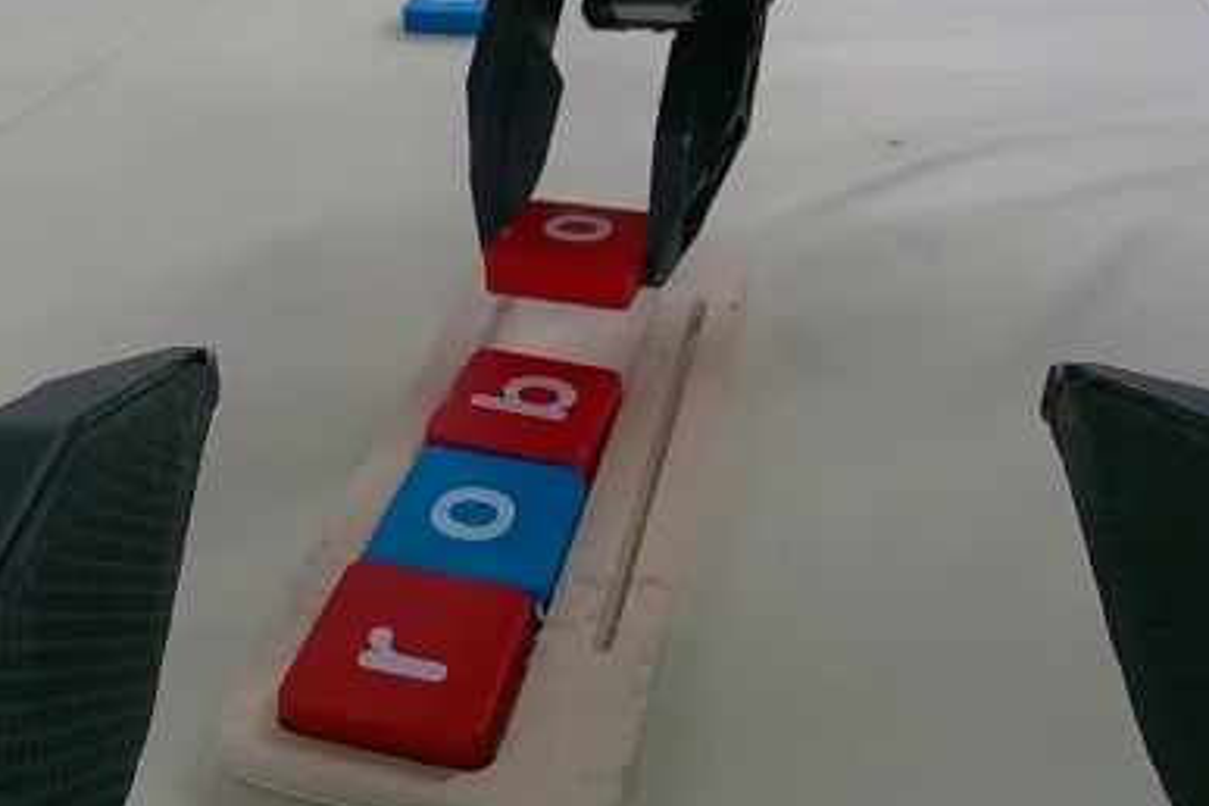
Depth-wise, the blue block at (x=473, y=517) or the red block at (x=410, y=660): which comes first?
The red block

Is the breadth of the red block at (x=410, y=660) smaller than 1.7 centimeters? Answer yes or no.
No

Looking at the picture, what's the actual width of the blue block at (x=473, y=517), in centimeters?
2.9 centimeters

